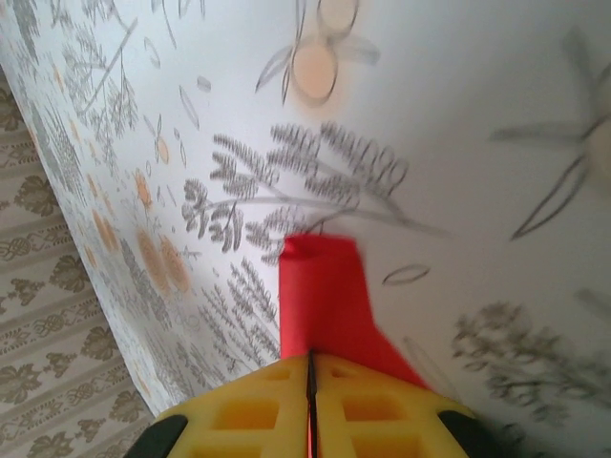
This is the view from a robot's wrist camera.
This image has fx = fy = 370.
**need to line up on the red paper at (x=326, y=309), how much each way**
Right 3 millimetres, up 21 millimetres.

